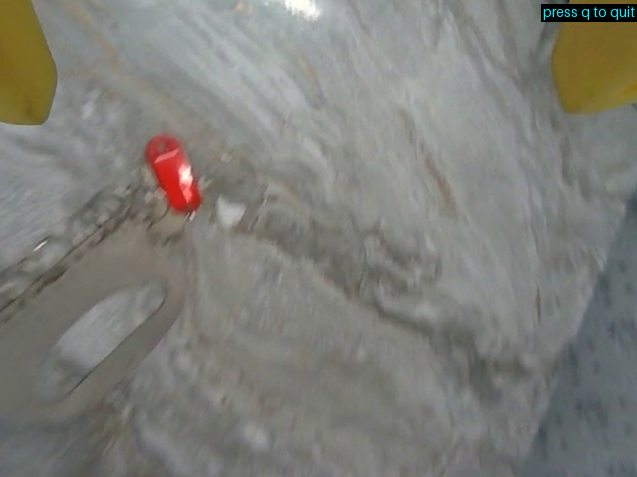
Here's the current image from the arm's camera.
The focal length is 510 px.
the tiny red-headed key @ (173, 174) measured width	0.022 m
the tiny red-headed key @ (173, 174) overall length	0.048 m
